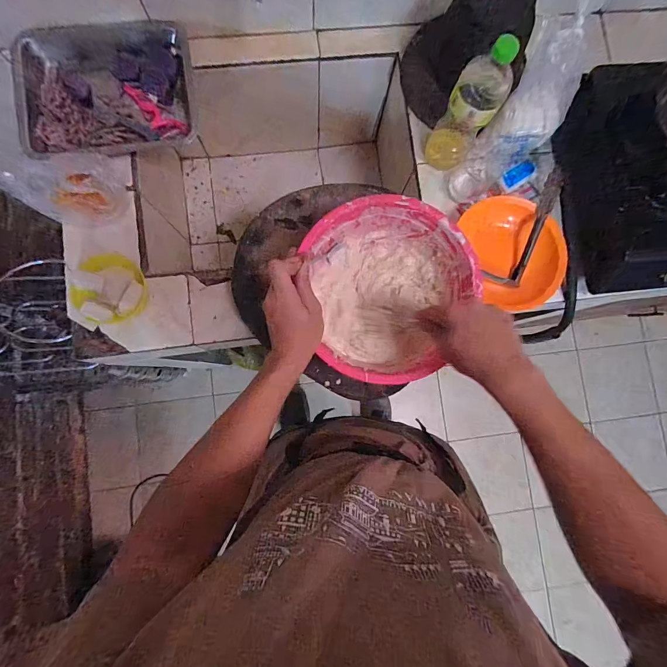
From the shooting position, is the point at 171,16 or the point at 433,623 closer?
the point at 433,623

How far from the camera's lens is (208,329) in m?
0.64

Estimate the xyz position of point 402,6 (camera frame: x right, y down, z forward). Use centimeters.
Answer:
(12.8, -61.0, 66.2)

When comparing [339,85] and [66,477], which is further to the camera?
[66,477]

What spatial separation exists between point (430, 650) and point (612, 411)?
1779mm

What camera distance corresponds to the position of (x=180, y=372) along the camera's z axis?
4.426 ft

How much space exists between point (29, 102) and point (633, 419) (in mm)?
2114

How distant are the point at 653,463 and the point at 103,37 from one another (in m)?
2.12

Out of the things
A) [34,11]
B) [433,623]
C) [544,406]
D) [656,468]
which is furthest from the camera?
[656,468]

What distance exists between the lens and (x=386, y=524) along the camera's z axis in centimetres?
29.7

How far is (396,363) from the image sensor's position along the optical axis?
1.796 feet

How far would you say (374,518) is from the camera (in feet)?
0.98

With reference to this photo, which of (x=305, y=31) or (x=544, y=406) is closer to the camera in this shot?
(x=544, y=406)

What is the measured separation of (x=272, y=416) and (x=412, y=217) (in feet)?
1.15

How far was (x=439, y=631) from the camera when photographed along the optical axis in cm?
19.2

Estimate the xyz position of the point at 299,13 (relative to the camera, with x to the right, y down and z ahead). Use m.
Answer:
(-0.063, -0.586, 0.649)

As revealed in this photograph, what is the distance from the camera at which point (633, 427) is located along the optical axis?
4.804ft

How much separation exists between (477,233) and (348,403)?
0.82 meters

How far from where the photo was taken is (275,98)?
76.9 centimetres

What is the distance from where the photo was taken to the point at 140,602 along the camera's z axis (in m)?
0.27

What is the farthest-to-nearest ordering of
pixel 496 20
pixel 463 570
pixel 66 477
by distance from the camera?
pixel 66 477 > pixel 496 20 > pixel 463 570

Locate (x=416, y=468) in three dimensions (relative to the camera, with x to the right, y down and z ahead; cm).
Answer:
(9.1, 14.8, 38.8)

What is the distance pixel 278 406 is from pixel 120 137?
0.59 m
